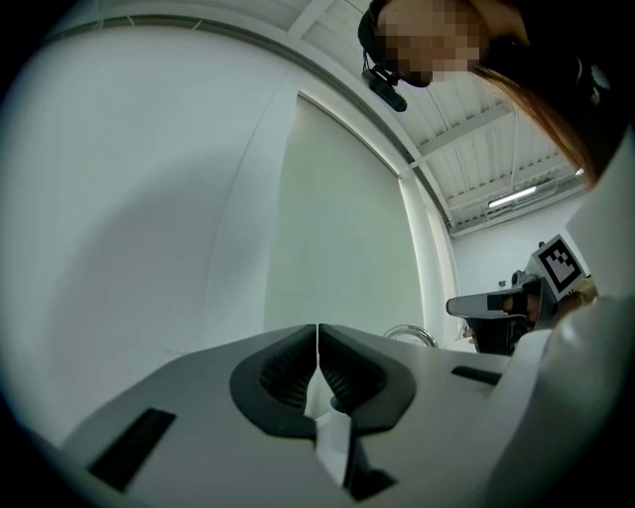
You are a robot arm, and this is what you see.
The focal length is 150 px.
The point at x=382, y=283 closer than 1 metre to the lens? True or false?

true

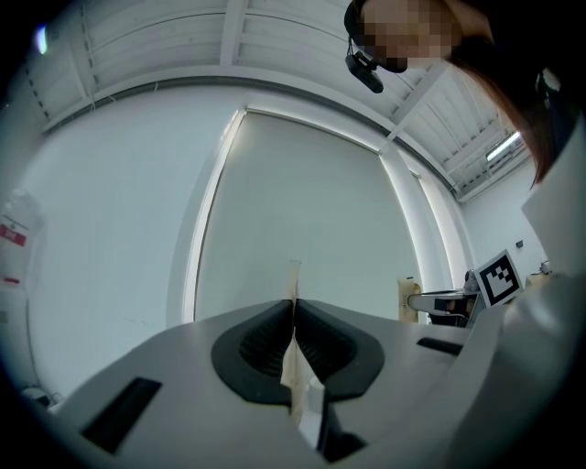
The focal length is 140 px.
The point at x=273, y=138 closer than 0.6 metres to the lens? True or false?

false

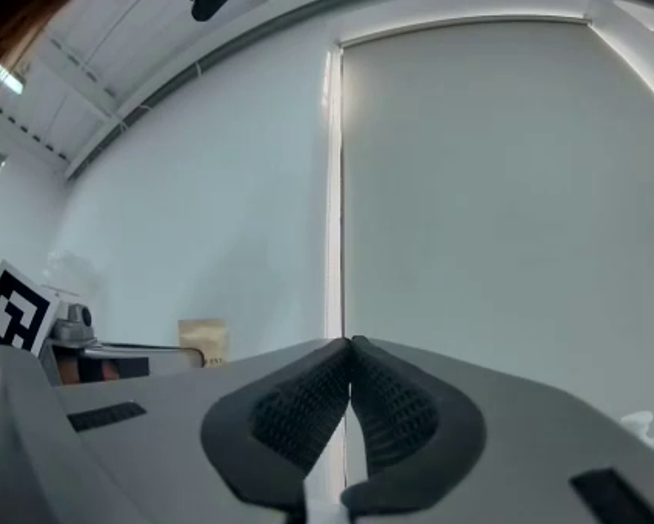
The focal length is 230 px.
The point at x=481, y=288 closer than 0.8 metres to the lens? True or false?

true

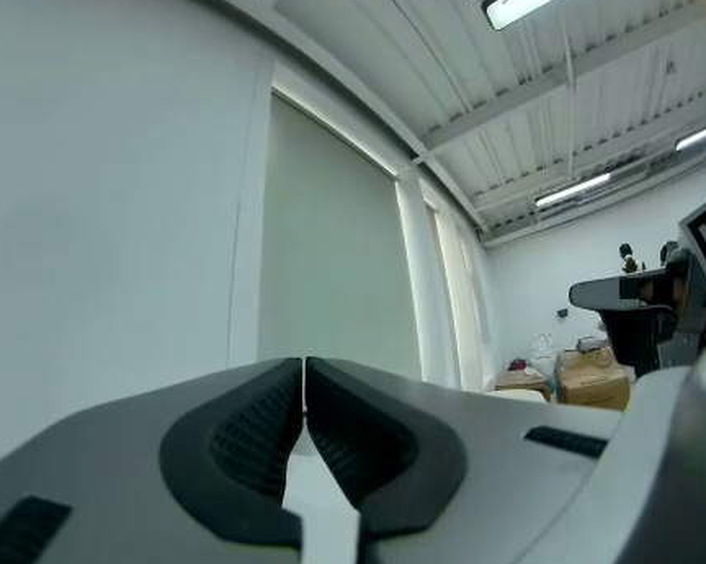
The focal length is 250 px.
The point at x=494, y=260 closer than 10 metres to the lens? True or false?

true

